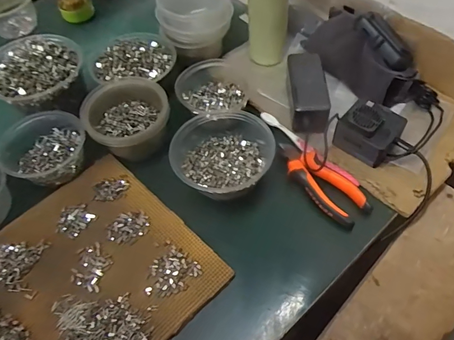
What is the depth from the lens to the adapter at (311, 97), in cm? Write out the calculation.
Opposite edges: (304, 52), (312, 133)
Physical size across the line of sight ≈ 12.7 cm
Size in pixels = √((312 − 304)² + (133 − 52)²) = 81 px
Focal length ≈ 380 px
Distance from the camera = focal length × physical size / size in pixels = 380 × 12.7 / 81 = 59.6 cm
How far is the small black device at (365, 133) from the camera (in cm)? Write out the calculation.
Opposite edges: (339, 118), (392, 148)
Physical size across the line of sight ≈ 8.8 cm
Size in pixels = √((392 − 339)² + (148 − 118)²) = 61 px
Distance from the camera = focal length × physical size / size in pixels = 380 × 8.8 / 61 = 54.8 cm
